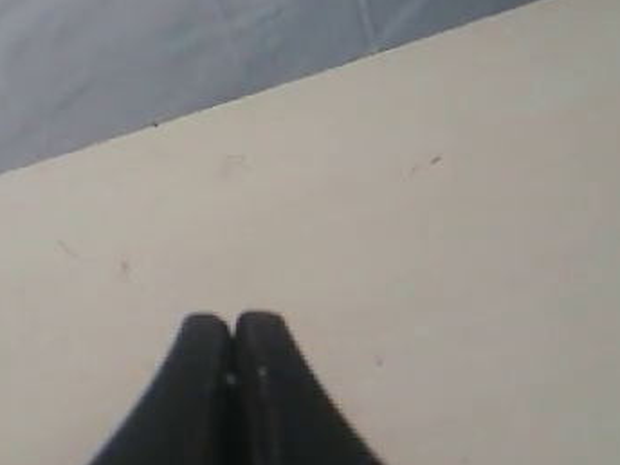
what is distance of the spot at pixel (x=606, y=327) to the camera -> 40.1 cm
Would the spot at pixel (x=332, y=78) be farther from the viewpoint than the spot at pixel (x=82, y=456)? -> yes
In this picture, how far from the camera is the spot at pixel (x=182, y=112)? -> 83.8 cm
